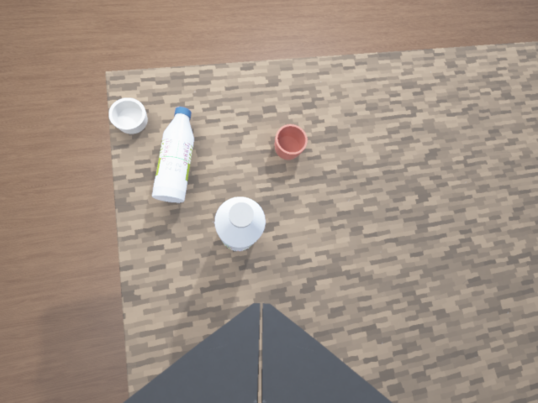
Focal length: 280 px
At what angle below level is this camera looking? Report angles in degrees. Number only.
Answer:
76
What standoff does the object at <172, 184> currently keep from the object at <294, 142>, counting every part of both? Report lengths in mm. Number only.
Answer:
154
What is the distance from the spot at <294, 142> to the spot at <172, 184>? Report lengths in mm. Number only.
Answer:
255
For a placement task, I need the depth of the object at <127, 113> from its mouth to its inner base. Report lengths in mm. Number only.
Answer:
22
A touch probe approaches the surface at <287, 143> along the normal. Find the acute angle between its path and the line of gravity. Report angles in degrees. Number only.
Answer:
0
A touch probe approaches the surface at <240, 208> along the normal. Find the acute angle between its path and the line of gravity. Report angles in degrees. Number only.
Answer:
0
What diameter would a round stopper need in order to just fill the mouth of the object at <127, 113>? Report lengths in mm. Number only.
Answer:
54
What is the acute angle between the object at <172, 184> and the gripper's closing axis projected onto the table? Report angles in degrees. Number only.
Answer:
86
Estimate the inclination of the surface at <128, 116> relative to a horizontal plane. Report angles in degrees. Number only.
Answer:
0
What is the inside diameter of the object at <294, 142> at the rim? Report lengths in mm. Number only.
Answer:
54
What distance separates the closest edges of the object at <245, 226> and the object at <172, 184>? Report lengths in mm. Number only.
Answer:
77
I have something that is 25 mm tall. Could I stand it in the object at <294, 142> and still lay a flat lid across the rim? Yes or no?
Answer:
yes
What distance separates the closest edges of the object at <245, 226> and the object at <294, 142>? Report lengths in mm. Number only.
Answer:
133
